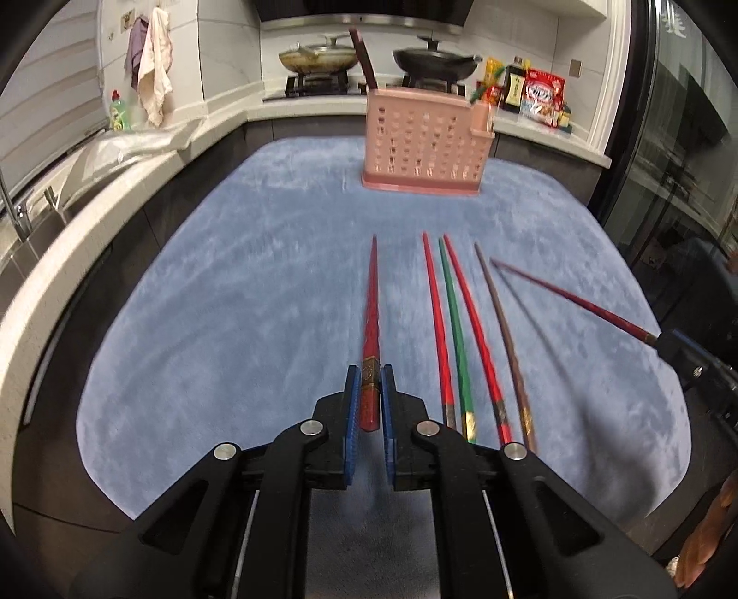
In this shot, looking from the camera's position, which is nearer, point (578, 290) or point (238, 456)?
point (238, 456)

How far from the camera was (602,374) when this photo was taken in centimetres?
20.4

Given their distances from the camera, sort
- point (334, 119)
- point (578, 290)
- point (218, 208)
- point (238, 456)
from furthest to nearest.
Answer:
point (334, 119)
point (218, 208)
point (578, 290)
point (238, 456)

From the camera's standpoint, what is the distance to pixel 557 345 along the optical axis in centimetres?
22.7

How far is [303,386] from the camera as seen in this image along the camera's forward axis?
192 millimetres

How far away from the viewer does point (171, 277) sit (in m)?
0.255

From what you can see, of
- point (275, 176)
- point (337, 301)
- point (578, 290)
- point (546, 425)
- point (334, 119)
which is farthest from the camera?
point (334, 119)

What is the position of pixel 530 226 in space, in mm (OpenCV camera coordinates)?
(236, -106, 361)

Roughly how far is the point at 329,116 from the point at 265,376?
2.571 ft

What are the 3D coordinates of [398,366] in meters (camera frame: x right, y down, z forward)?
(0.022, 0.050, 0.209)

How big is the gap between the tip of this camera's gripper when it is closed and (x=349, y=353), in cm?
8.4

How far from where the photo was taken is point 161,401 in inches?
6.64

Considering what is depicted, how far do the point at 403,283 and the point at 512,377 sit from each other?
130 mm

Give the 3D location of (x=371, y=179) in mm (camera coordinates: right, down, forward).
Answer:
(2, -174, 387)

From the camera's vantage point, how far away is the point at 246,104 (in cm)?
71.5

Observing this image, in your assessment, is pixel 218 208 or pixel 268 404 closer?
pixel 268 404

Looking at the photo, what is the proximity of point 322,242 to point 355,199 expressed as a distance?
10.3 cm

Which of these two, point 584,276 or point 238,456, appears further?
point 584,276

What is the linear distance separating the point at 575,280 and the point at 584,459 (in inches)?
8.86

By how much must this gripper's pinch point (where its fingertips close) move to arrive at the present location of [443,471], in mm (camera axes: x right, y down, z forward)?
(17, 5, -75)

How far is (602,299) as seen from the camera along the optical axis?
27.2cm

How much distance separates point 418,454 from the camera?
0.066 meters

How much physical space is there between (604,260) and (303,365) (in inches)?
17.71

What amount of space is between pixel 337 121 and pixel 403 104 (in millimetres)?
526

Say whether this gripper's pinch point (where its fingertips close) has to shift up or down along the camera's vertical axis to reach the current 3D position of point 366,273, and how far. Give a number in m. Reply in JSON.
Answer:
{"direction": "up", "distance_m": 0.059}

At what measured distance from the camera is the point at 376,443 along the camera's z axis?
16.9cm

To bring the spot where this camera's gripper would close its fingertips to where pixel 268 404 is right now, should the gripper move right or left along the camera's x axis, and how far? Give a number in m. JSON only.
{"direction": "left", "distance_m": 0.071}
